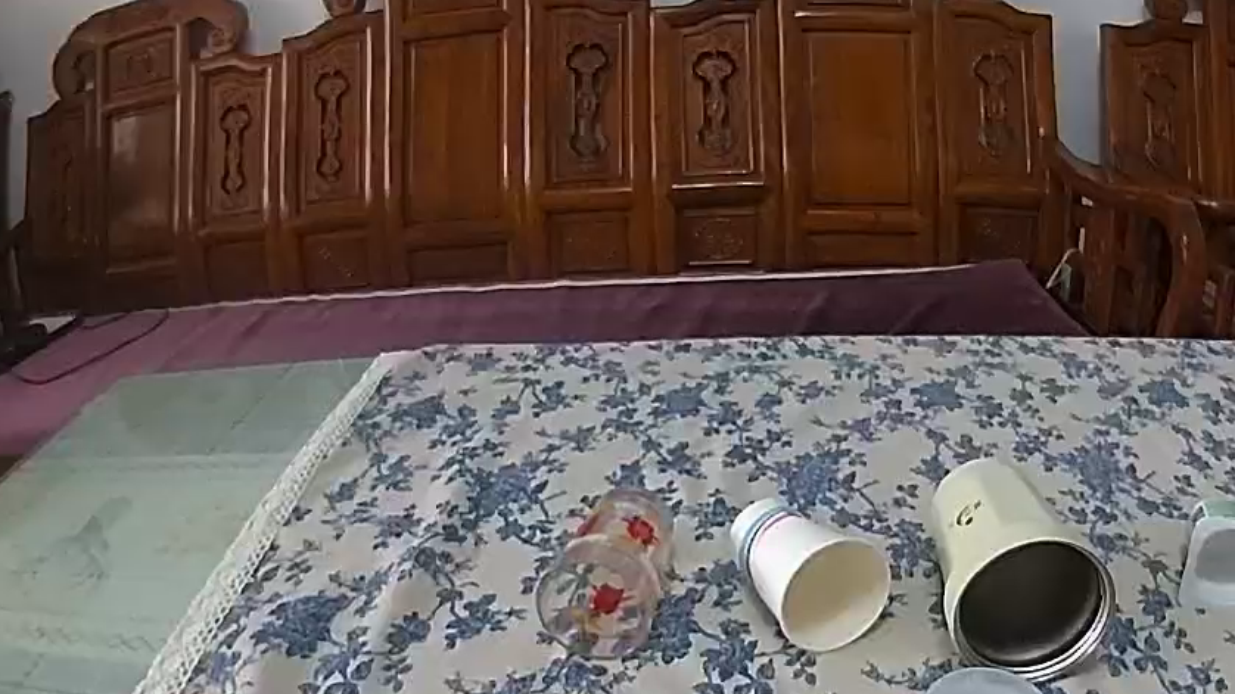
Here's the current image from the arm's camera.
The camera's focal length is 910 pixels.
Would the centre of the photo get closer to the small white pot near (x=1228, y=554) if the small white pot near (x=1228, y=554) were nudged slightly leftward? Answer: Yes.
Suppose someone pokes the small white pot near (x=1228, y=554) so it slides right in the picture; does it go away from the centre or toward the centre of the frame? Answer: Away from the centre.
